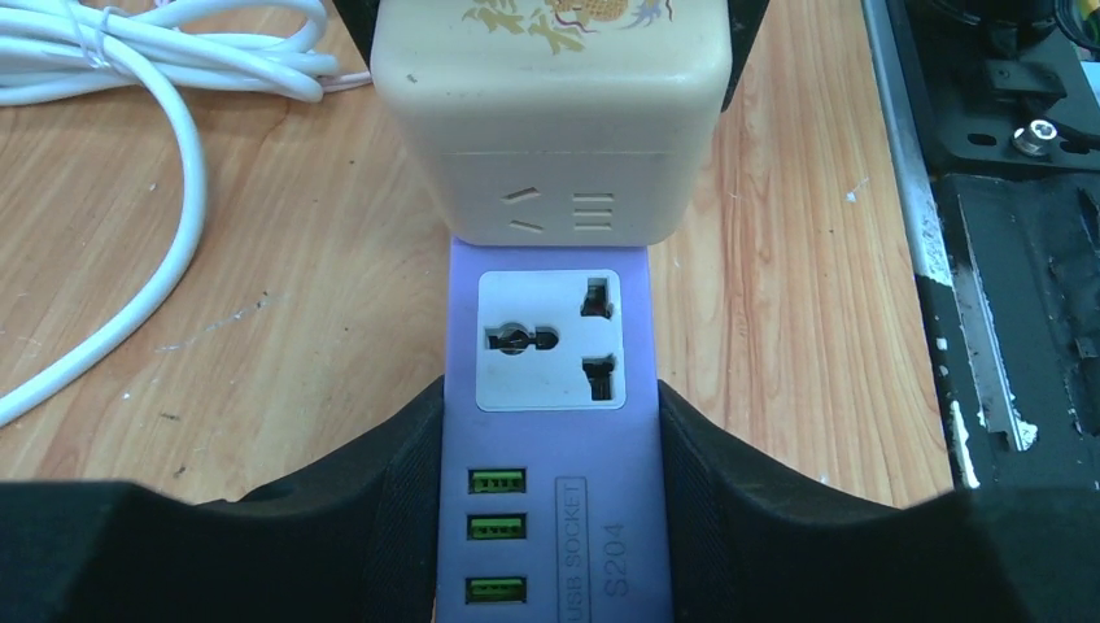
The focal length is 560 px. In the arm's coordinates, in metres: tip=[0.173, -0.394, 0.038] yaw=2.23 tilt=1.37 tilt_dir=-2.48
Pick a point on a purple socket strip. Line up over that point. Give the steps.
Purple socket strip: pixel (585, 561)
Going straight down, the gripper lands at: (557, 387)
Offset right in the image: about 0.006 m
Offset up in the image: about -0.044 m
Image right, in the arm's axes = (cos(yaw), sin(yaw)) = (cos(2.23), sin(2.23)) = (-0.612, 0.790)
Image up, in the arm's axes = (-sin(yaw), cos(yaw)) = (-0.790, -0.612)
Move = offset right * image right + offset up * image up = 0.006 * (-0.612, 0.790) + (-0.044) * (-0.790, -0.612) = (0.031, 0.032) m
Goal = tip + move = (0.173, -0.394) + (0.031, 0.032) = (0.204, -0.362) m
Length of the move = sqrt(0.031^2 + 0.032^2) = 0.045 m
Lined up before the move (within 0.02 m)? 0.045 >= 0.02, so no
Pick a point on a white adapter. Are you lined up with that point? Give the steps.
White adapter: pixel (551, 96)
Going straight down, the gripper lands at: (557, 387)
Offset right in the image: about 0.001 m
Offset up in the image: about 0.012 m
Image right, in the arm's axes = (cos(yaw), sin(yaw)) = (cos(2.23), sin(2.23)) = (-0.612, 0.790)
Image up, in the arm's axes = (-sin(yaw), cos(yaw)) = (-0.790, -0.612)
Move = offset right * image right + offset up * image up = 0.001 * (-0.612, 0.790) + 0.012 * (-0.790, -0.612) = (-0.010, -0.007) m
Goal = tip + move = (0.173, -0.394) + (-0.010, -0.007) = (0.163, -0.401) m
Length of the move = sqrt((-0.010)^2 + (-0.007)^2) = 0.012 m
Lined up (within 0.02 m)? 0.012 < 0.02, so yes
